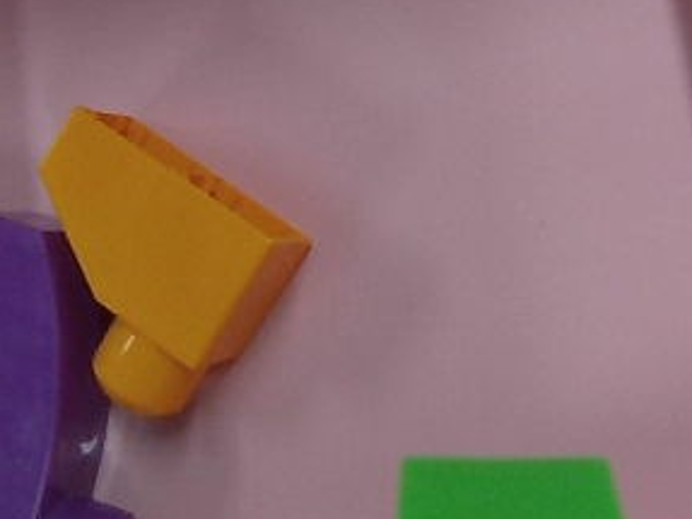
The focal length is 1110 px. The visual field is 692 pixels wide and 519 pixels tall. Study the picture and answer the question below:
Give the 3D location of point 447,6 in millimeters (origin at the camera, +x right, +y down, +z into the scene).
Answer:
(27, -67, 292)

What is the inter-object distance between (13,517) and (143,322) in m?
0.059

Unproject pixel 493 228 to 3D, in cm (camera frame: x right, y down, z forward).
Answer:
(3.8, -0.8, 28.9)

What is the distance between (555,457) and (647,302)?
0.150ft

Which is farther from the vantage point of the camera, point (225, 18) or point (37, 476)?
point (225, 18)

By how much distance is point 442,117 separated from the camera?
0.292 metres

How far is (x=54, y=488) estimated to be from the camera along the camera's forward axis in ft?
0.951

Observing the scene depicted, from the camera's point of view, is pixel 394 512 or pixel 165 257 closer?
pixel 165 257

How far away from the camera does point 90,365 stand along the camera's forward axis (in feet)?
0.978

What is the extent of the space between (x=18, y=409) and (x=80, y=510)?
0.031m

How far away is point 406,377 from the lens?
0.295 meters

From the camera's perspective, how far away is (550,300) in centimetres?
28.6

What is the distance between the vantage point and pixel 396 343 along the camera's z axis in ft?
0.970

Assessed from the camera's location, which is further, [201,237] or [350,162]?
[350,162]

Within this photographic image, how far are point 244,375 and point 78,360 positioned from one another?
0.143ft

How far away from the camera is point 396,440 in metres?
0.296

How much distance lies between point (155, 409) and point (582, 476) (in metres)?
0.161

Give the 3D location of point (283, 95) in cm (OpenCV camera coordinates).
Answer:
(-1.7, -4.5, 30.3)

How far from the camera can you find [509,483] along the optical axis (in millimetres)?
147

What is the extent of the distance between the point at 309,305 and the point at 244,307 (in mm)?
27

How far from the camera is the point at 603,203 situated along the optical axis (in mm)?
282
